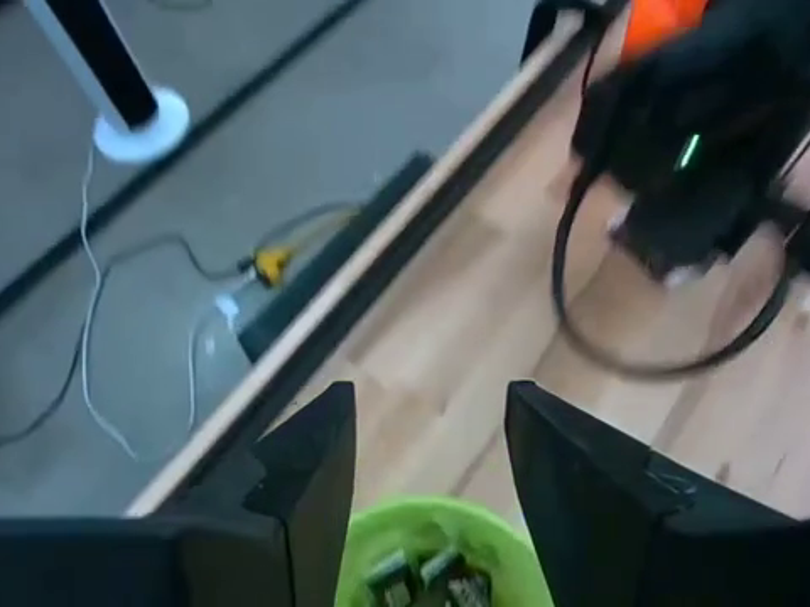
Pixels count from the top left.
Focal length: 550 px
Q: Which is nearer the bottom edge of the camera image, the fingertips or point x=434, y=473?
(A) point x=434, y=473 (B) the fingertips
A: (A) point x=434, y=473
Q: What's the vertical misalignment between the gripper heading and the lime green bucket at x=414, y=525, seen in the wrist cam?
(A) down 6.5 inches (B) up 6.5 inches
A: (A) down 6.5 inches
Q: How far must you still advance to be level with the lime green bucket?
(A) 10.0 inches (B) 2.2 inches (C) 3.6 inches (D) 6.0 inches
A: (D) 6.0 inches
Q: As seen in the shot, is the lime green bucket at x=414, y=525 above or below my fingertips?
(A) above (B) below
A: (B) below
